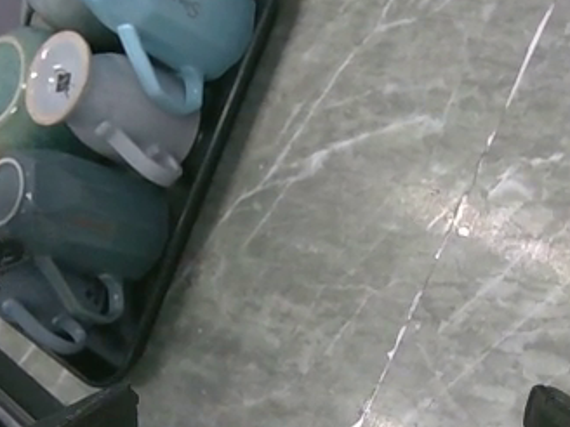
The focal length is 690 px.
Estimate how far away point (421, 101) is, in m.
0.425
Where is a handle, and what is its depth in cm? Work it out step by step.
Position in the image: (159, 165)
Edges: (95, 134), (177, 176)
Size in the image = √((177 − 95)² + (176 − 134)²) = 92 px
Actual size ≈ 6.1 cm
Depth = focal length × actual size / size in the image = 690 × 6.1 / 92 = 45.8 cm
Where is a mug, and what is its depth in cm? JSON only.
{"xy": [178, 9], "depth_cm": 45.1}
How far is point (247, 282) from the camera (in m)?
0.480
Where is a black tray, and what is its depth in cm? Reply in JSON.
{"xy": [117, 346], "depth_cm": 53.6}
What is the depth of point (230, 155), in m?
0.502
